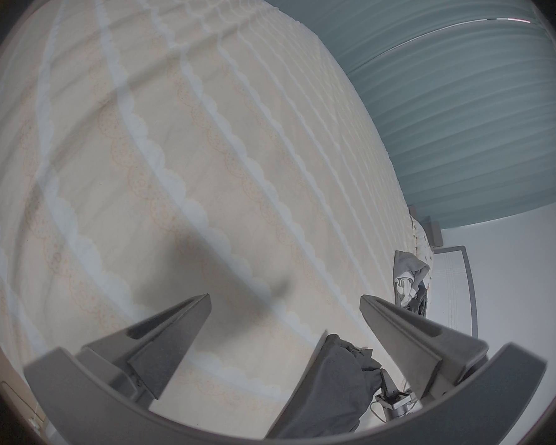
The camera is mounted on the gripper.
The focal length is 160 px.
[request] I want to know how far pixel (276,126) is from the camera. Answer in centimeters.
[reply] Pixel (276,126) sits about 19.6 cm away.
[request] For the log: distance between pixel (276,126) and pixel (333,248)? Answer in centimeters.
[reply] Just about 18.9 cm.
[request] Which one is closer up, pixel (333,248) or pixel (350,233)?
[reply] pixel (333,248)
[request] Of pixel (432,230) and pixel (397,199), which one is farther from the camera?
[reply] Pixel (432,230) is deeper.
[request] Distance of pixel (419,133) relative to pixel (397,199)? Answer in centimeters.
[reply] About 75.1 cm, straight-line.
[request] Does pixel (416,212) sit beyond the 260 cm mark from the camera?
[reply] No
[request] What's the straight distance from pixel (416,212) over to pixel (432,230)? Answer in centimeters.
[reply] Somewhere around 26.1 cm.
